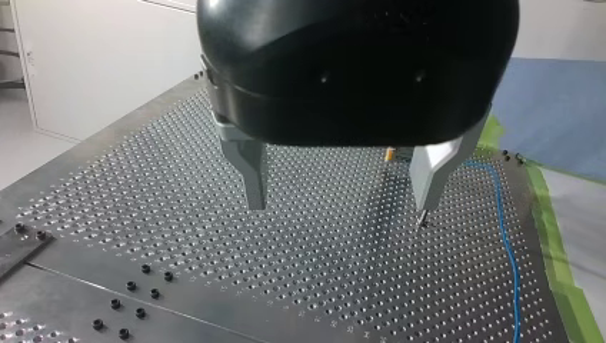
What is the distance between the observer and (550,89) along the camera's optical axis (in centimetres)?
128.6

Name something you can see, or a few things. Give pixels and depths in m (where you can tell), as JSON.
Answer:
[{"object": "blue cable", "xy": [509, 247]}, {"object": "table", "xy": [177, 215], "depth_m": 0.630}]

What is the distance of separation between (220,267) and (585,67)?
4.241 ft

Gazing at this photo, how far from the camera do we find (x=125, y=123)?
0.826 metres

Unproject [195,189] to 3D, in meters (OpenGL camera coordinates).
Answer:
(-0.180, -0.007, -0.691)

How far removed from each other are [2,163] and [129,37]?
760mm

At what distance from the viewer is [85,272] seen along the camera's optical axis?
1.682ft

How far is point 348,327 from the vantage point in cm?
51.2

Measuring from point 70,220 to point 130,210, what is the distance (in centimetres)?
7.5

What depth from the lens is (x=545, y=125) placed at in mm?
1215

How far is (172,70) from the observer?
1.638 meters

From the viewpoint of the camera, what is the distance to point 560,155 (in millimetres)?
1151

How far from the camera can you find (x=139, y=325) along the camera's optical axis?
0.466 meters

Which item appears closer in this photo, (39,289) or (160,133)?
(39,289)

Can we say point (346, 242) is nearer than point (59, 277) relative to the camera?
No

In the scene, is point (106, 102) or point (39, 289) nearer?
point (39, 289)

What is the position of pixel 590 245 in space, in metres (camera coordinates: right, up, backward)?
(0.499, -0.106, -0.768)

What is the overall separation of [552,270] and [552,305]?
8.5cm
